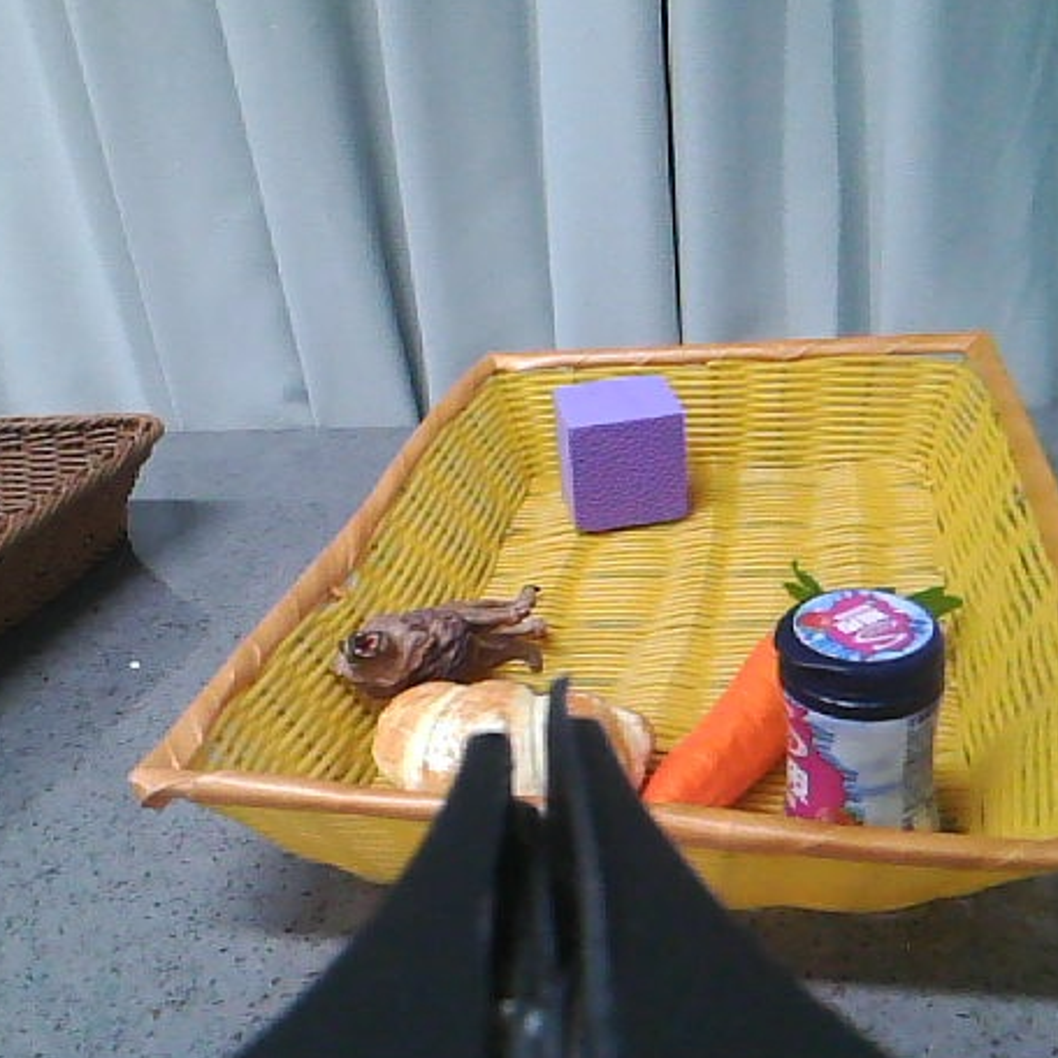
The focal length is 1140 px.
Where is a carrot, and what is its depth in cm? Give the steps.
Position in the image: (736, 729)
Endpoints: (706, 715), (774, 771)
Size in the image = √((774 − 706)² + (771 − 715)²) = 88 px
Actual size ≈ 2.9 cm
Distance from the camera = focal length × actual size ÷ size in the image = 1140 × 2.9 ÷ 88 = 37.6 cm
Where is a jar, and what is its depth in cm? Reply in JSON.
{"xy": [854, 704], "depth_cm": 32.9}
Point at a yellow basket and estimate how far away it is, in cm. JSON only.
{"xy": [894, 841], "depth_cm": 29.6}
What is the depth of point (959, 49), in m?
0.662
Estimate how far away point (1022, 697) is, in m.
0.382
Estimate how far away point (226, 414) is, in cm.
88.1
